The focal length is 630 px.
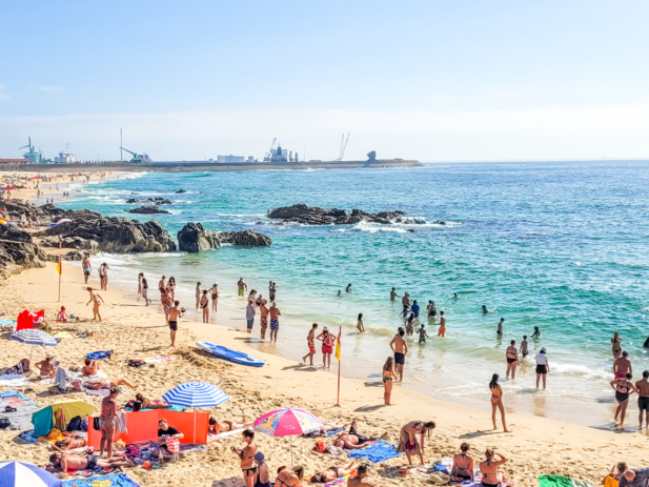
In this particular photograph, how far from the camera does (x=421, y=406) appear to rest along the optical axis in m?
14.8

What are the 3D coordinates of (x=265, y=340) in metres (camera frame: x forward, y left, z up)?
(20.47, 1.95, -3.18)

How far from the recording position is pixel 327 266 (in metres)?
35.7

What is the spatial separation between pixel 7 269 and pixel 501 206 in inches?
2573

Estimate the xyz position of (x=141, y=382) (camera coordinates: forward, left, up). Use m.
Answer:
(14.18, 4.24, -3.22)

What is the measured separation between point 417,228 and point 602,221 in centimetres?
1966

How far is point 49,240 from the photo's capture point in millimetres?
36353

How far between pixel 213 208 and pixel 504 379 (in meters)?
58.8

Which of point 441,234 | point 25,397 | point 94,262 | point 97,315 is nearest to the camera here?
point 25,397

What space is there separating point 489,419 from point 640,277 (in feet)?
74.6

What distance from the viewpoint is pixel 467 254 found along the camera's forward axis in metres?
40.8

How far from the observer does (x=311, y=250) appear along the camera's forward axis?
136ft

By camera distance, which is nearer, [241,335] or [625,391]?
[625,391]

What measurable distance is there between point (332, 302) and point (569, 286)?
11280 millimetres

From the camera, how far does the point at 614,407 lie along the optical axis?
15.4 m

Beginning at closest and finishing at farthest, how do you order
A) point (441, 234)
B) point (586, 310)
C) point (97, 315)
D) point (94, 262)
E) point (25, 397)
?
1. point (25, 397)
2. point (97, 315)
3. point (586, 310)
4. point (94, 262)
5. point (441, 234)

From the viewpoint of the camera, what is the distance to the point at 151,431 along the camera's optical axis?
1089 cm

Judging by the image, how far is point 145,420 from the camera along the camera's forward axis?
10.8 meters

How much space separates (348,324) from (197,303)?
5946mm

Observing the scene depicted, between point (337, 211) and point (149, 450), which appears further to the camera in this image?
point (337, 211)

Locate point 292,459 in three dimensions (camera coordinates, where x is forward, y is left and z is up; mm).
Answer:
(10965, 564, -3800)

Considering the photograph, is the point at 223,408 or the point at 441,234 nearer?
the point at 223,408

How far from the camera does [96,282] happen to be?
93.7ft
